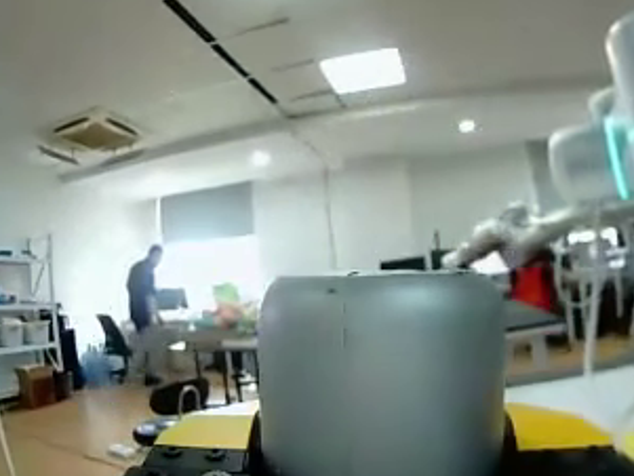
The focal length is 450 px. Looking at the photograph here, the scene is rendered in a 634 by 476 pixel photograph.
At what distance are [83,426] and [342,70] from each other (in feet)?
11.542

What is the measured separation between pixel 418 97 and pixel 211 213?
9.136ft

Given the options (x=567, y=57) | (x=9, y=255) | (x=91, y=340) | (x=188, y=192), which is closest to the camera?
(x=567, y=57)

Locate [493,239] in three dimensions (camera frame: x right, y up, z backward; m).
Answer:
(0.703, -0.008, -1.685)

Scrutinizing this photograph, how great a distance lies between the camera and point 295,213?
5088mm

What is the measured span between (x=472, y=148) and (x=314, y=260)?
2.184 metres

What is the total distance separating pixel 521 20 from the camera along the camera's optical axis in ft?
8.684

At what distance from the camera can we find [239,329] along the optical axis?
7.680ft

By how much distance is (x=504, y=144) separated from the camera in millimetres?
4647

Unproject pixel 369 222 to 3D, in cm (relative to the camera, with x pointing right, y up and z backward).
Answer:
(57.8, 17.3, -488.9)

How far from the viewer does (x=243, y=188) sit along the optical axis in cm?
525.8

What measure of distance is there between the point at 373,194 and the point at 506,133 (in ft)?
5.581

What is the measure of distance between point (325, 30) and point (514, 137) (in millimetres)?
3024

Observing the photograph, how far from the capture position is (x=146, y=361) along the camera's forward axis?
168.67 inches

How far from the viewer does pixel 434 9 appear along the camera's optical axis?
8.425ft

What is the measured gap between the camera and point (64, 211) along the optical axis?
15.419 ft

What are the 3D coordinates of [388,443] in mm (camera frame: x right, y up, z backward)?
(11, -36, -72)

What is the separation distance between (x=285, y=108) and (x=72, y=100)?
6.486 feet

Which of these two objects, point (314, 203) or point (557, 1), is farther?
point (314, 203)

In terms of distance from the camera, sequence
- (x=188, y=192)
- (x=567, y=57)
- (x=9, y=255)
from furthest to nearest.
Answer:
(x=188, y=192)
(x=9, y=255)
(x=567, y=57)

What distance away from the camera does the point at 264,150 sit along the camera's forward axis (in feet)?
15.629

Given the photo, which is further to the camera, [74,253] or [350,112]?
[74,253]

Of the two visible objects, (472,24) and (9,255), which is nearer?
(472,24)
